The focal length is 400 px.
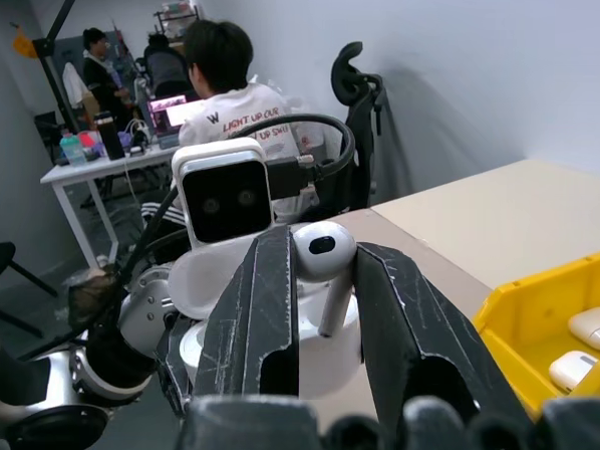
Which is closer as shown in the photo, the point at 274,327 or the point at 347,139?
the point at 274,327

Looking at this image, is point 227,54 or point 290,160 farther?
point 227,54

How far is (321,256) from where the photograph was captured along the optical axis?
0.099 meters

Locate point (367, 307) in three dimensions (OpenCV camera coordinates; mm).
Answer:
(14, 17, 84)

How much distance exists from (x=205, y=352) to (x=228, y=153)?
5.41 inches

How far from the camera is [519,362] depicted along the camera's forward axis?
322mm

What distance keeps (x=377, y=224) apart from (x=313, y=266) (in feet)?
1.999

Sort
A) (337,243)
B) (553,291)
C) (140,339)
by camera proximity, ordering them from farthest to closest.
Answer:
(553,291)
(140,339)
(337,243)

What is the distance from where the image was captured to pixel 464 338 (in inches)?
2.50

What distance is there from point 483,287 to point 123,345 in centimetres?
40.0

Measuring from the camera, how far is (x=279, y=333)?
0.061 m

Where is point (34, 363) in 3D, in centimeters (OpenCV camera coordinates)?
(-20.3, 10.6, 30.0)

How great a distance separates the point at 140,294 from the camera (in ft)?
0.855

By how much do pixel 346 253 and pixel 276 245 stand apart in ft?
0.074

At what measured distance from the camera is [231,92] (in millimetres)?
1167

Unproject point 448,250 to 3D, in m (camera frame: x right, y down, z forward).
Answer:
(0.214, 0.036, 0.571)

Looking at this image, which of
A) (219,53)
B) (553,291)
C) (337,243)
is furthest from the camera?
(219,53)

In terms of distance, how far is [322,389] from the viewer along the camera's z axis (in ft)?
0.397

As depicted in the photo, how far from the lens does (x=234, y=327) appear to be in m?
0.063

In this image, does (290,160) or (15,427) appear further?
(15,427)

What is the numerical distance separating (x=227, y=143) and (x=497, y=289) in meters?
0.287

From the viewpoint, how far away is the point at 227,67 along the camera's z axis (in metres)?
1.116

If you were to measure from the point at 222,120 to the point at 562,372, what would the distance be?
1031 millimetres
